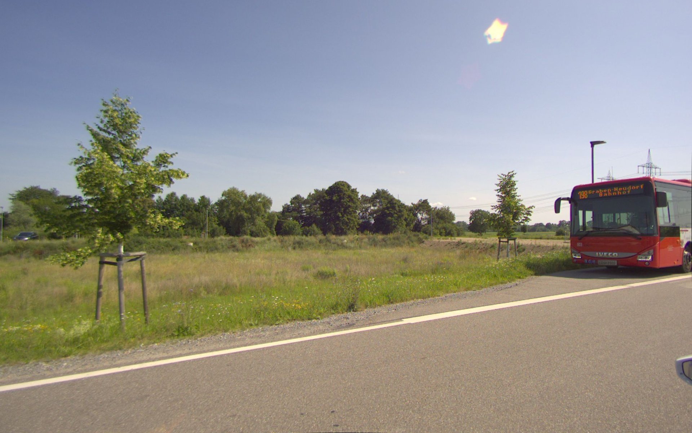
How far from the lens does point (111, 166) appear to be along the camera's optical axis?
219 inches

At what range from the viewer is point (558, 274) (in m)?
10.5

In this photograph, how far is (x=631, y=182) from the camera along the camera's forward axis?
36.9 feet

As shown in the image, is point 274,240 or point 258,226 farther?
point 258,226

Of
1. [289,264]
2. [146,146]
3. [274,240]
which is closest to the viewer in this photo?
[146,146]

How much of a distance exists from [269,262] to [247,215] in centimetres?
4645

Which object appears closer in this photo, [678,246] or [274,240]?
[678,246]

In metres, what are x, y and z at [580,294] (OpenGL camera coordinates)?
(4.76, -1.50, -7.30)

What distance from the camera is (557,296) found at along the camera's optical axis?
723cm

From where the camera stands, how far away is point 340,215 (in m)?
80.0

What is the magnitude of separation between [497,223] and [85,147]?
1487 centimetres

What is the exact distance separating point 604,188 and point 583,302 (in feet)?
21.7

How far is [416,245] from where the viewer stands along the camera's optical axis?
56448 mm

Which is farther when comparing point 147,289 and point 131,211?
point 147,289

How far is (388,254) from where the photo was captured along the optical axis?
135ft

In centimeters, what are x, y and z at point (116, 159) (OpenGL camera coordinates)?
(-406, 101, -622)

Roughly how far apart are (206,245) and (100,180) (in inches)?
1701

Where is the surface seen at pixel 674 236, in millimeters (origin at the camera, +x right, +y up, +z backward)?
(10569, -554, -11502)

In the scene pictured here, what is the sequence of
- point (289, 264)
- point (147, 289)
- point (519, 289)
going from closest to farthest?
point (519, 289) → point (147, 289) → point (289, 264)

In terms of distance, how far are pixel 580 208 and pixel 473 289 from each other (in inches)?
307

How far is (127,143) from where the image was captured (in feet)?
20.9

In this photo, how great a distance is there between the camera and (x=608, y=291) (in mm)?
7602

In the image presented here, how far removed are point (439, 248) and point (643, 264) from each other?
3888 cm
